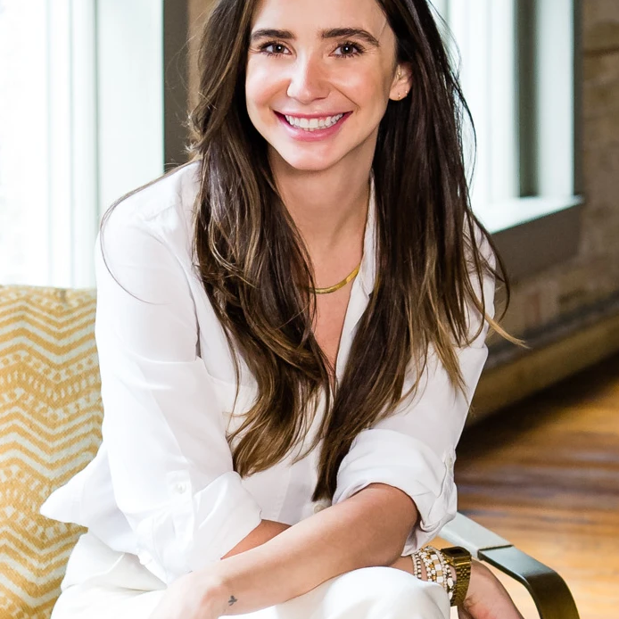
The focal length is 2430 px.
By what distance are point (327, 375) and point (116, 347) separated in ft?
1.18

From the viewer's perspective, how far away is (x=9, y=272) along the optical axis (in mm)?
5664

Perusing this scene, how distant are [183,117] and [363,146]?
7.89 ft

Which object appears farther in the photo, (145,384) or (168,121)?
(168,121)

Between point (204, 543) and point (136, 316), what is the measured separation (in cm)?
31

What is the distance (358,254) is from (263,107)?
0.37m

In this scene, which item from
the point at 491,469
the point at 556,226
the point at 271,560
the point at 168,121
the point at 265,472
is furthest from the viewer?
the point at 556,226

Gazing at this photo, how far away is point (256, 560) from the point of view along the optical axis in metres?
2.72

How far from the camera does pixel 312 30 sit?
10.1 feet

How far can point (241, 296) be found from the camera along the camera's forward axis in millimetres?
3139

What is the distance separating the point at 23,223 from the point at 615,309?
18.6 ft

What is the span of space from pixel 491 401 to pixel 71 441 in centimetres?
542

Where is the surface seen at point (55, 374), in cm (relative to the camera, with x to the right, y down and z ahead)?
(-37, 9, 355)

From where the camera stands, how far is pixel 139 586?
3.14 m

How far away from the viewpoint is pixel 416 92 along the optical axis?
3.34 meters

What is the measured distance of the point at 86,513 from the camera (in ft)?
10.5

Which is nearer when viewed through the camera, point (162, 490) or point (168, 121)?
point (162, 490)

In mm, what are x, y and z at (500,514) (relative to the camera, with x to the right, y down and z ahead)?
(556, 595, 7060)

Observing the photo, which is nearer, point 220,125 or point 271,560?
point 271,560

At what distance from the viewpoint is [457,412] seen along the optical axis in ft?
11.0

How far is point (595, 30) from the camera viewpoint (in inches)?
412

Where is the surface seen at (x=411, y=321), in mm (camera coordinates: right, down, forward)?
(138, 16, 3287)

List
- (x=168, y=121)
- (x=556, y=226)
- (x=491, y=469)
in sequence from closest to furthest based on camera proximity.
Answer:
(x=168, y=121), (x=491, y=469), (x=556, y=226)
